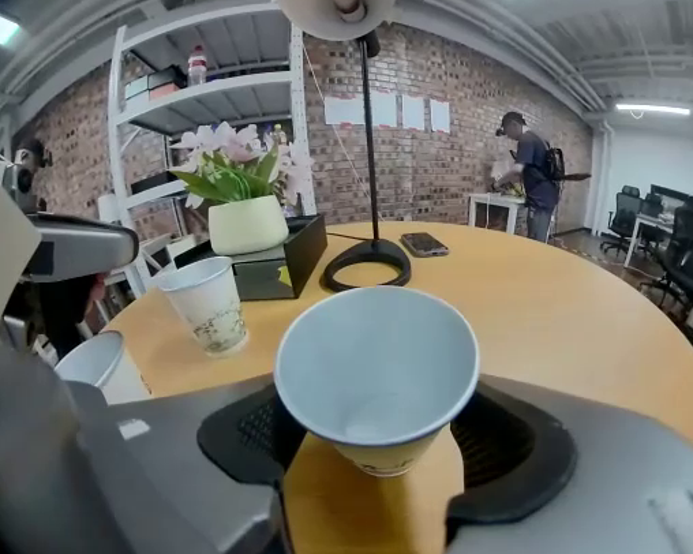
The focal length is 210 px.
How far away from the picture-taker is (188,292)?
0.511 ft

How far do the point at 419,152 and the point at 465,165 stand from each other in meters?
0.559

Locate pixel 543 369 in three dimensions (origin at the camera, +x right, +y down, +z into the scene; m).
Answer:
(0.168, 0.084, 0.121)

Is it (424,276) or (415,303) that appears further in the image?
(424,276)

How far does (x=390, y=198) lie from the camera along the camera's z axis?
1.643 metres

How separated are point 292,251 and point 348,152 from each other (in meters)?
1.465

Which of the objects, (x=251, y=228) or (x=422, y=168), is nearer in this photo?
(x=251, y=228)

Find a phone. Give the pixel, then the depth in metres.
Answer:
(427, 243), 0.412 metres

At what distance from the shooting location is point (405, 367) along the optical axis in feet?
0.313

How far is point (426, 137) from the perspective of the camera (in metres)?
1.471

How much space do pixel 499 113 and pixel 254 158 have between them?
8.662 feet

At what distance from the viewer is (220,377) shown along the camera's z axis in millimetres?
175

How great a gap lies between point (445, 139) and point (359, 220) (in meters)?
1.099

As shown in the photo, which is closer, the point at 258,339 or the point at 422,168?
the point at 258,339

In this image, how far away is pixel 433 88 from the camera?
4.223ft

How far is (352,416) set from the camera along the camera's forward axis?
10.0 centimetres

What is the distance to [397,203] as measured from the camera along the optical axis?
1676 millimetres

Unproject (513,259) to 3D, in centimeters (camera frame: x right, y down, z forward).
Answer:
(32.6, -3.3, 32.3)
